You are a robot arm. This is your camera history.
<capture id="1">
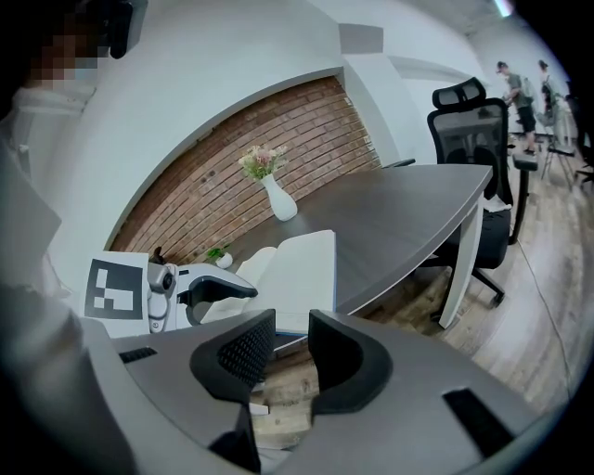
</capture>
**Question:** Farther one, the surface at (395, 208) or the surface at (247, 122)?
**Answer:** The surface at (247, 122).

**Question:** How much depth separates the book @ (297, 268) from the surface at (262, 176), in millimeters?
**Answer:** Approx. 281 millimetres.

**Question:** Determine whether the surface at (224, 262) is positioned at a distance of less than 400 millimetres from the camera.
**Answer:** No.

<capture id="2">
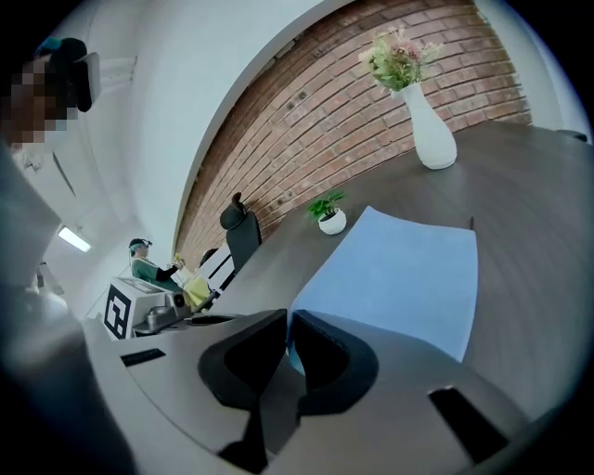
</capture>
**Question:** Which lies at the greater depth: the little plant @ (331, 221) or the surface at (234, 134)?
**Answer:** The surface at (234, 134).

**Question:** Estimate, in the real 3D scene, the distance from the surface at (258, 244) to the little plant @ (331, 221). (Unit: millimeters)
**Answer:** Approx. 463 millimetres.

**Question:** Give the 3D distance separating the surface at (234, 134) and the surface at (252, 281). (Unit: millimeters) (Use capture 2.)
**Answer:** Approx. 803 millimetres.

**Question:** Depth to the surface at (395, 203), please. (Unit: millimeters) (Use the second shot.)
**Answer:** Approx. 245 millimetres.

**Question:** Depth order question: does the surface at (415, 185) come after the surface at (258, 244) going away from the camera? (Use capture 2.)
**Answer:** No.

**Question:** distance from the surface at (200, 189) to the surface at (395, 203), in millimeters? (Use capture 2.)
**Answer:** Approx. 1353 millimetres.

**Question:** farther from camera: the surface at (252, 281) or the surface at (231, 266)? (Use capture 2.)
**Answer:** The surface at (231, 266).

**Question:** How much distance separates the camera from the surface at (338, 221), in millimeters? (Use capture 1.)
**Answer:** Approx. 326 millimetres.

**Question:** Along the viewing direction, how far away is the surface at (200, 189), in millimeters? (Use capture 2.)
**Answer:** Approx. 1044 millimetres.

